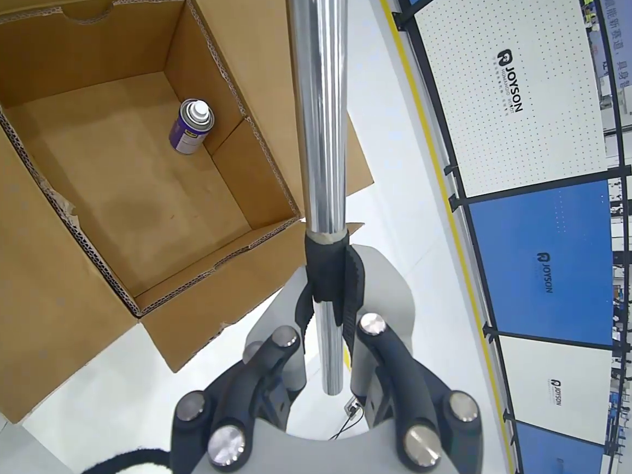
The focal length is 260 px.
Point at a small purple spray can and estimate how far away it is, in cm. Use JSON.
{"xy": [191, 125], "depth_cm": 34.6}
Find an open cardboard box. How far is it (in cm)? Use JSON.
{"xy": [60, 271], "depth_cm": 21.9}
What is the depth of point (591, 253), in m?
1.816
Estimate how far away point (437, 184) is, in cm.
218.9
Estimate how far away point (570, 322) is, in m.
2.135
